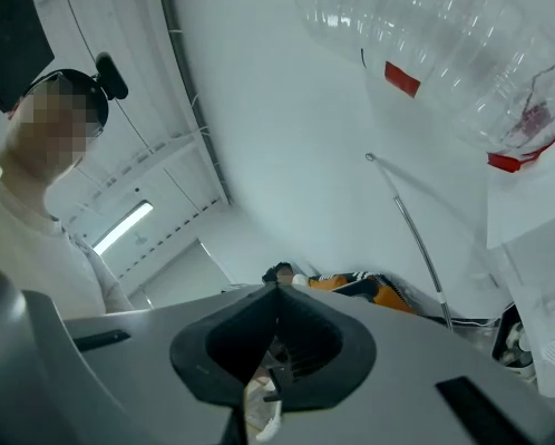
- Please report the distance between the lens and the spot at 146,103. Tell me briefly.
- About 113.0 cm from the camera.
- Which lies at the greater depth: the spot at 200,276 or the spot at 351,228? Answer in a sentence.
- The farther one is the spot at 200,276.
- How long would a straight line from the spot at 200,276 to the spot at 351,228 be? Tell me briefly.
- About 316.2 cm, straight-line.
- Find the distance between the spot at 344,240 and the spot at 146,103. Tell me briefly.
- Around 210.2 cm.
